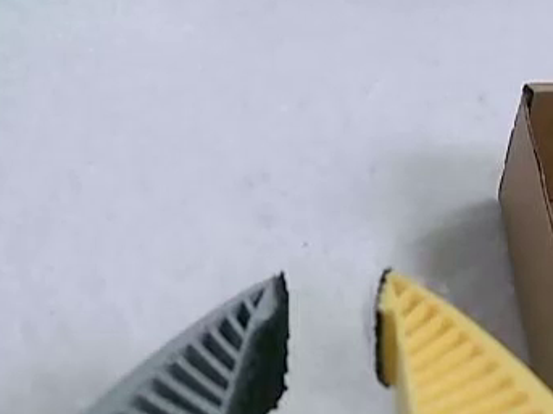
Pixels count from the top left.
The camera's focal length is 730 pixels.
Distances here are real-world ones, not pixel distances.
How far apart, point to point, are point <13, 351> and point <449, 82>?
about 19.6 centimeters

If I'm looking through this camera, how far away is point <13, 351>?
about 23.5 centimeters

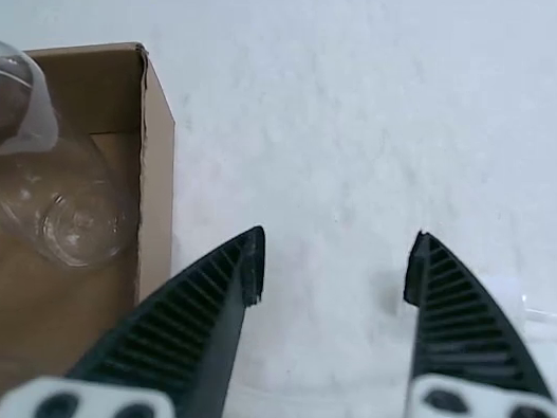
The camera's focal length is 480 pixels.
How far apart, point to point, are point <138, 261> and point <15, 30>?
about 18.9 centimeters

If I'm looking through this camera, how far away is point <221, 64>?
about 25.2 centimeters

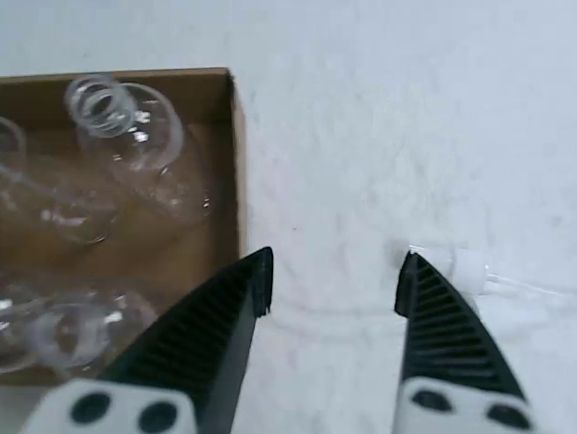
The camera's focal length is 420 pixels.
How far apart, point to point, are point <276, 106> and point <179, 271>?
about 11.9 centimeters

If I'm looking through this camera, how far away is point <529, 207>?
about 24.6 centimeters

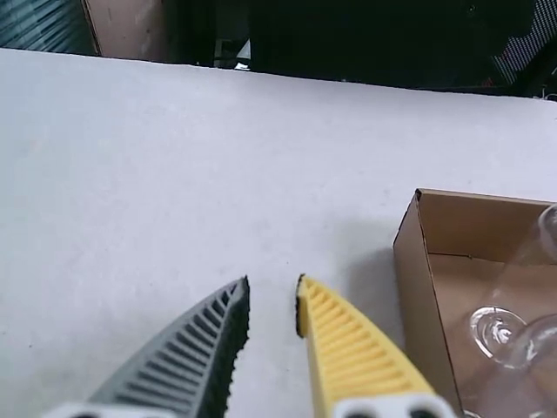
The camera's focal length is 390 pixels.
How far apart, point to point, are point <141, 188> and point <85, 70>?
about 20.2 centimeters

If I'm looking through this camera, how far away is point <85, 70>?
about 41.1 centimeters

